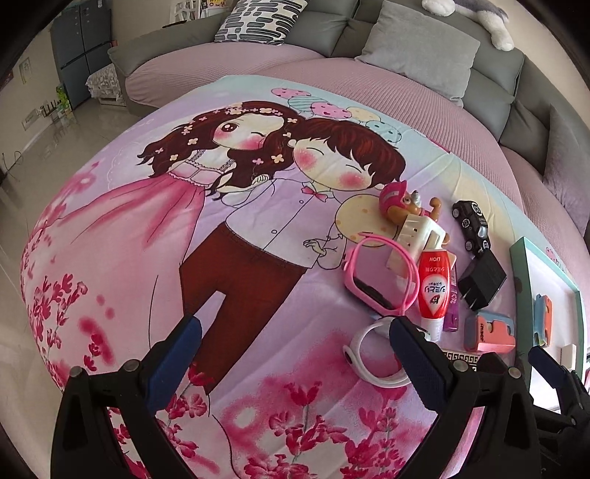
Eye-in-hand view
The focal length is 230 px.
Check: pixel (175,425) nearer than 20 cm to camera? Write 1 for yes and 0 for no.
1
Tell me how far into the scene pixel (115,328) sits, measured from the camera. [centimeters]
12.7 cm.
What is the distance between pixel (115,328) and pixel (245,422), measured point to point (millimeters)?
118 mm.
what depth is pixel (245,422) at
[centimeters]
11.4 cm.
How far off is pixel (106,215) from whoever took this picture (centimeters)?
16.9 cm.
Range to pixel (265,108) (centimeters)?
27.0 cm.
